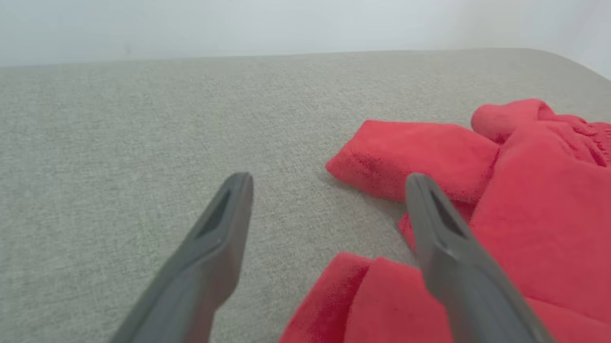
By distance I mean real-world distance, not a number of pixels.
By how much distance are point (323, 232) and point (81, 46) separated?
1.294 ft

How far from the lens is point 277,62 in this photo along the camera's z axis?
0.351 m

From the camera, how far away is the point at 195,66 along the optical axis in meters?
0.320

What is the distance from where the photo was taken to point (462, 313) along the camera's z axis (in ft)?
0.242

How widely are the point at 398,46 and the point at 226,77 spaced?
0.428m

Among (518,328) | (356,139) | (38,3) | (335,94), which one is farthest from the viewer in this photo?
(38,3)

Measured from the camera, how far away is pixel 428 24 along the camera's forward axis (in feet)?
2.141

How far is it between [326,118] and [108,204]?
0.158m

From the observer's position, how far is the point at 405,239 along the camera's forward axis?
7.88 inches

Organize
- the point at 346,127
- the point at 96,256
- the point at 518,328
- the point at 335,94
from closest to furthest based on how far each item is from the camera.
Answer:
1. the point at 518,328
2. the point at 96,256
3. the point at 346,127
4. the point at 335,94

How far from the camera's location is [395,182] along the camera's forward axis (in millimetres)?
193

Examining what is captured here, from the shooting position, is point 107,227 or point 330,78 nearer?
point 107,227

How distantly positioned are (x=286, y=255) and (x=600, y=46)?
1134mm

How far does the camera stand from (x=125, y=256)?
16.1 cm

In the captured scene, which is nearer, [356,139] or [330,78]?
[356,139]

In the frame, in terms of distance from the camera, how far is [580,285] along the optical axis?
141 millimetres

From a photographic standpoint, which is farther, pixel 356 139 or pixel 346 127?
pixel 346 127

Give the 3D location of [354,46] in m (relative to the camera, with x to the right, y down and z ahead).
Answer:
(0.078, -0.196, 0.610)

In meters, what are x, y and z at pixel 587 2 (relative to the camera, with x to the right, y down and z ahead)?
(0.611, -0.369, 0.813)

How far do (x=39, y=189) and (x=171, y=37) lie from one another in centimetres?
34.6

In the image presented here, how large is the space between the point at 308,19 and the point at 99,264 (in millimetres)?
471

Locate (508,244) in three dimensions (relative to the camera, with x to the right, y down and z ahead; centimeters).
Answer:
(7.7, 2.7, 14.4)

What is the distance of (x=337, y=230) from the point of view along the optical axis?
7.75 inches
